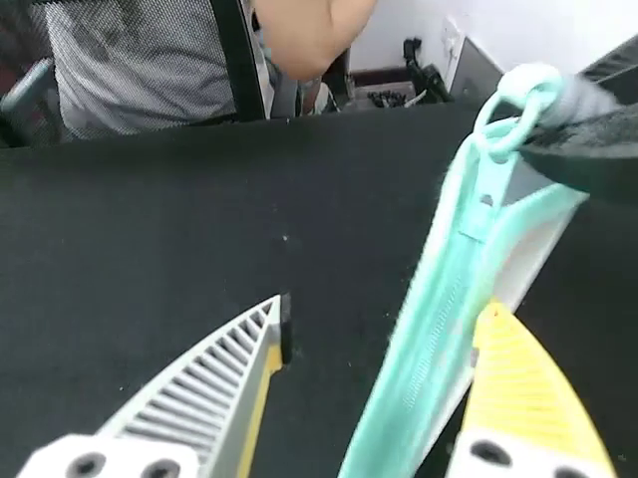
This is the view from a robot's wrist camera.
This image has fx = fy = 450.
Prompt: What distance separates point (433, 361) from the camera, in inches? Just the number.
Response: 6.0

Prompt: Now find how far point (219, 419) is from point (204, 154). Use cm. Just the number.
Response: 42.3

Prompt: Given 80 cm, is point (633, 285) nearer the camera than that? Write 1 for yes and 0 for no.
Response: 1

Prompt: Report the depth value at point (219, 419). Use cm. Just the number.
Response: 8.6

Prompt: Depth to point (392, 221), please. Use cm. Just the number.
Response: 41.8

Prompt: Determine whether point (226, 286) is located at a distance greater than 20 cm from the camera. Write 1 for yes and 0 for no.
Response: 1

